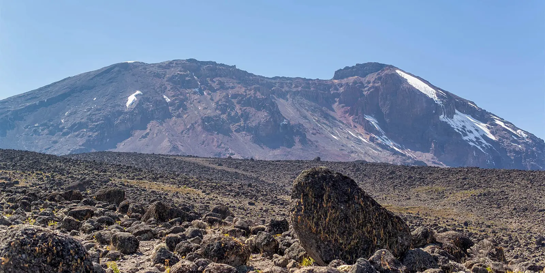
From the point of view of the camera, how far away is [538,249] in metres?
23.8

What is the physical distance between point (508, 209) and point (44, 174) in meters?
43.1

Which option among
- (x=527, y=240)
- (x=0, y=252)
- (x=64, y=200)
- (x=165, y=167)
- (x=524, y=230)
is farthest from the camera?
(x=165, y=167)

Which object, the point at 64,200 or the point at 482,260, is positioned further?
the point at 64,200

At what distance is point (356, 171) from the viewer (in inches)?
2692

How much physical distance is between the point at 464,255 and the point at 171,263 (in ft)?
26.9

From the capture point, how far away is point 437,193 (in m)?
50.2

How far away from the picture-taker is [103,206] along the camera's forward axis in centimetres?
1897

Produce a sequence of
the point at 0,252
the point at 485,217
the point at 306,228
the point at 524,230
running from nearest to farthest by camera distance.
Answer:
the point at 0,252 < the point at 306,228 < the point at 524,230 < the point at 485,217

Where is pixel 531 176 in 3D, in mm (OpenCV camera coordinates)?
(29127, 4539, 45688)

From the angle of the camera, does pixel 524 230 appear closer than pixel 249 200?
Yes

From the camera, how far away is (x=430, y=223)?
110 feet

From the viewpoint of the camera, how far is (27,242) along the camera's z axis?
5.99 m

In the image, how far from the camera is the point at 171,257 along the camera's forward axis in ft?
29.9

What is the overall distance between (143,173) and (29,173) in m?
12.6

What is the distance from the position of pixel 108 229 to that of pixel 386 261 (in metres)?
9.18

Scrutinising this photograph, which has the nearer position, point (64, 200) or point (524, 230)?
point (64, 200)

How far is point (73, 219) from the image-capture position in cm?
1378

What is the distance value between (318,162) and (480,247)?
6384cm

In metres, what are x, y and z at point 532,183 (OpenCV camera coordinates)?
(27.90, 5.06, 43.59)

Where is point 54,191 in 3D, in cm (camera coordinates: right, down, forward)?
(-1293, 329, 2412)

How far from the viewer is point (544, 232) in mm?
30359

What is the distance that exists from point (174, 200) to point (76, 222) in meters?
18.0
